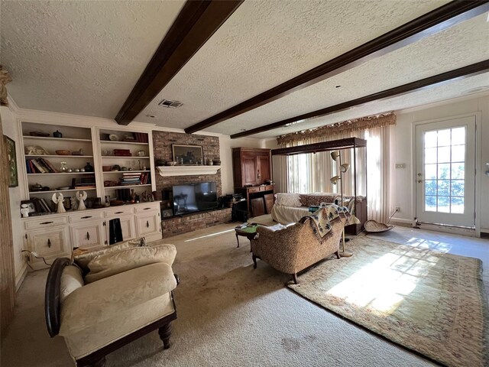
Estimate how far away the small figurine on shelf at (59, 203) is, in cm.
339.1
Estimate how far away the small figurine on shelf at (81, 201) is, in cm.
361.3
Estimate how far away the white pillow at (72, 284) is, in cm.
130.2
